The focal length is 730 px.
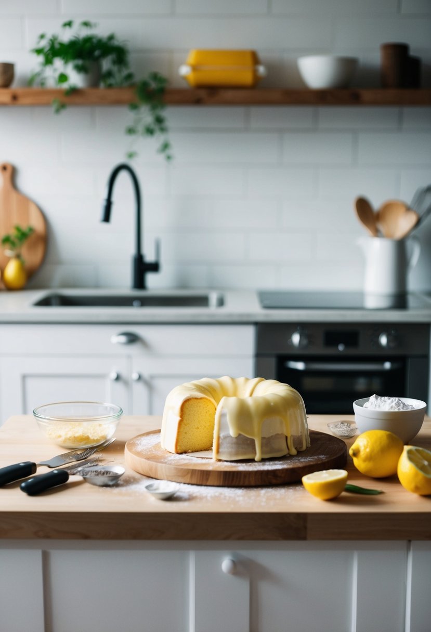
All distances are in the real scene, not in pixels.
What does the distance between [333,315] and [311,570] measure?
1579mm

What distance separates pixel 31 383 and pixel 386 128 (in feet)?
6.14

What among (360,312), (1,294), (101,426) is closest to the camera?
(101,426)

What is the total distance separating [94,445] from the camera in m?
1.42

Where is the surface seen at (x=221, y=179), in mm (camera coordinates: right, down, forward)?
(26, -614, 3283)

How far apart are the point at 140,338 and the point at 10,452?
1325mm

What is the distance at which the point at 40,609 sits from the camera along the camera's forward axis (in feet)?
3.82

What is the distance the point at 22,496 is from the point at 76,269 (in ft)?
7.42

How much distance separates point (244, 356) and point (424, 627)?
162cm

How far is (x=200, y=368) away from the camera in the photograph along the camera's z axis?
2721 millimetres

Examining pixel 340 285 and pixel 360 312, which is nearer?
pixel 360 312

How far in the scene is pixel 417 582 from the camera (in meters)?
1.14

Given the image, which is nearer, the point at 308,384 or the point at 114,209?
the point at 308,384

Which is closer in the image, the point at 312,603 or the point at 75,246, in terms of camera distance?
the point at 312,603

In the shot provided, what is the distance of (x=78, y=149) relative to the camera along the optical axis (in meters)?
3.27

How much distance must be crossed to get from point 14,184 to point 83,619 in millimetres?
2488

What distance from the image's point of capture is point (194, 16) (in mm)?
3176

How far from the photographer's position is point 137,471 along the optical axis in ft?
4.26

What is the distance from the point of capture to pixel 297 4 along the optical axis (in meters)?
3.16

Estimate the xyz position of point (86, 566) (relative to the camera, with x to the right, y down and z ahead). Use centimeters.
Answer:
(-21, 40, 116)

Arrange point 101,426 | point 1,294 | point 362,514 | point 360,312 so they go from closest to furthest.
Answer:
point 362,514, point 101,426, point 360,312, point 1,294

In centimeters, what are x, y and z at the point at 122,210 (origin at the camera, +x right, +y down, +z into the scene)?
(-42, -48, 330)

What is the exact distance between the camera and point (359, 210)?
9.98 ft
